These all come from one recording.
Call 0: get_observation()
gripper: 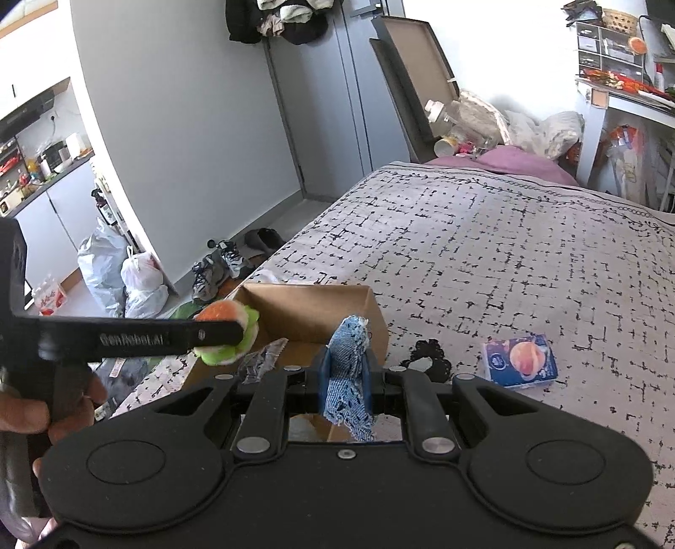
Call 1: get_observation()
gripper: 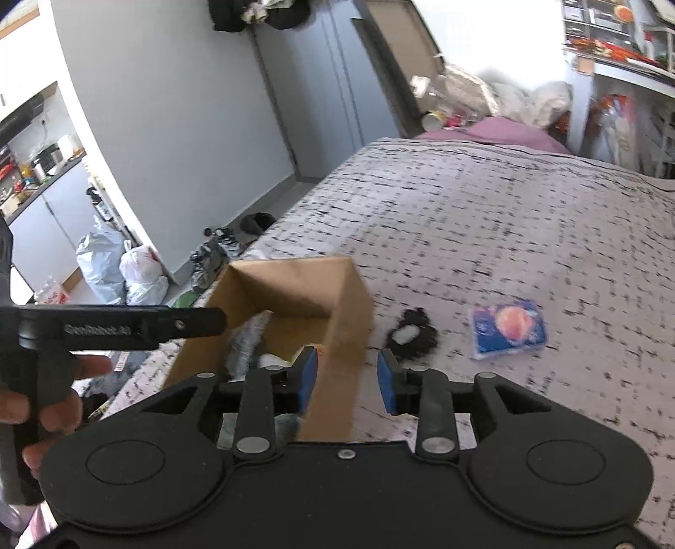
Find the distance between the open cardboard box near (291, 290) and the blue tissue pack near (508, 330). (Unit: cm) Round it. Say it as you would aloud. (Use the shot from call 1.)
twenty-three centimetres

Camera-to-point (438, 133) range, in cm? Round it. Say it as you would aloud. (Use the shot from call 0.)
eighty-three centimetres

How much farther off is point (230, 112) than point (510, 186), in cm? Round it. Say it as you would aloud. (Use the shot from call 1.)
eighty-four centimetres

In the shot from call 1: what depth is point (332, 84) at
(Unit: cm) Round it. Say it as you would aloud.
one hundred twenty-four centimetres

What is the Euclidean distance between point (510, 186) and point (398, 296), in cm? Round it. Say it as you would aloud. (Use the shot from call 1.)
thirty-one centimetres

